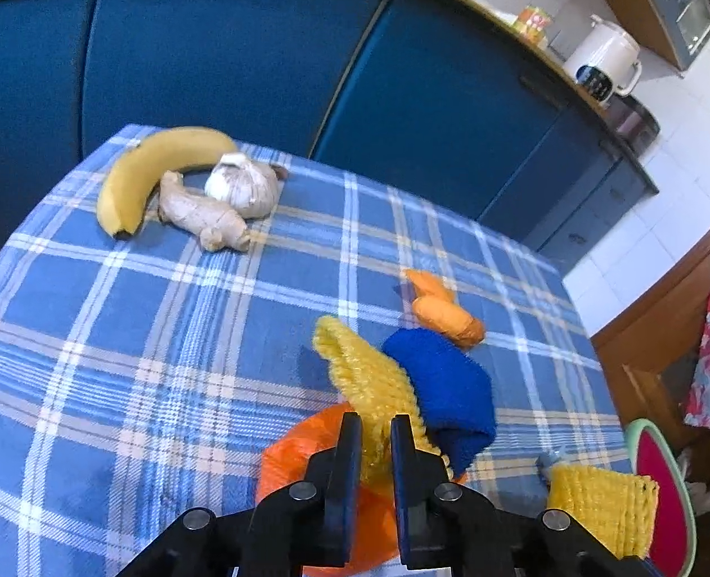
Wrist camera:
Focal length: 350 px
- The point at 207,140 from the point at 606,127, distance? In mm, please.
- approx. 889 mm
- The point at 609,446 from the point at 655,201, distance? In mm, please.
- approx. 1277 mm
- The point at 119,224 from the point at 299,170, distance? In mm, please.
- approx. 179 mm
- How far into the scene is the point at 655,201, counting from the camera? In mm, please.
- approx. 946 mm
- Is the point at 81,338 more than 310 mm from where the picture was taken?
- no
